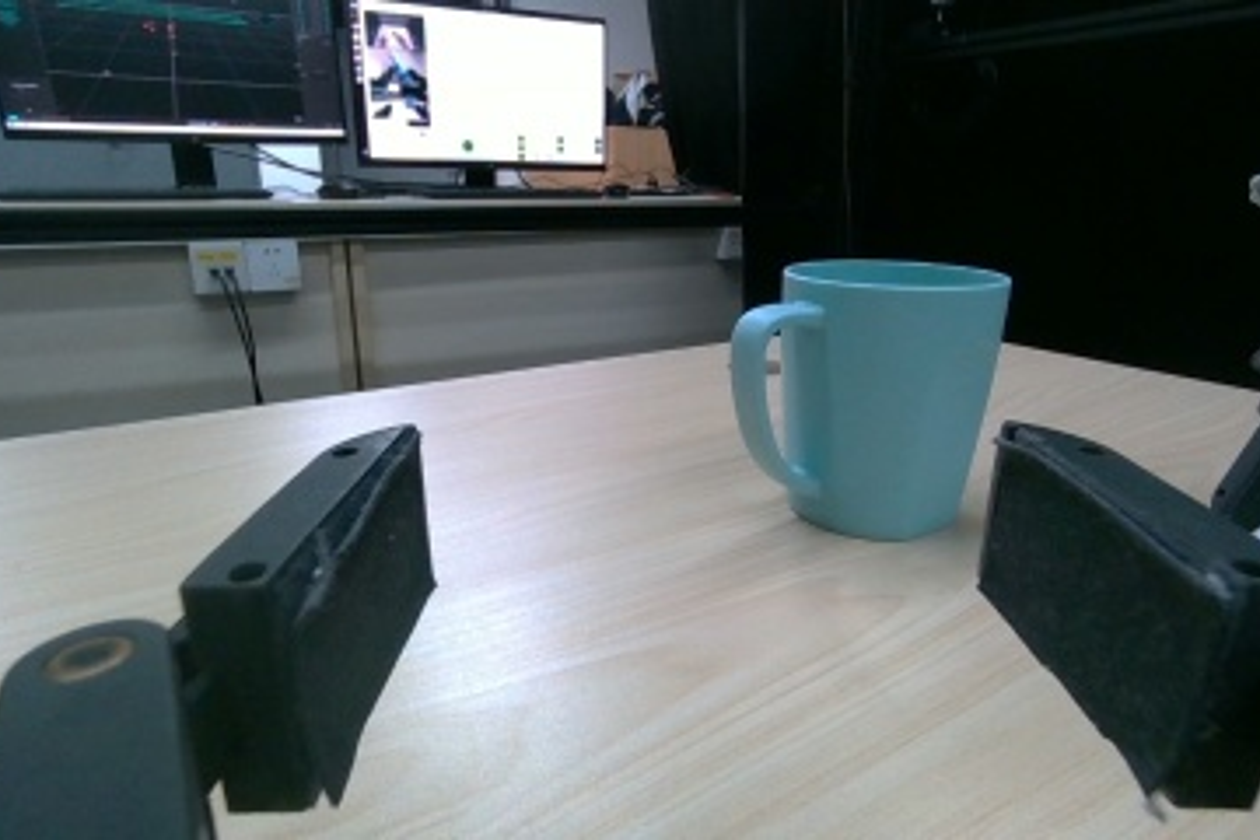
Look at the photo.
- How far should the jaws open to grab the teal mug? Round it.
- about 4 inches
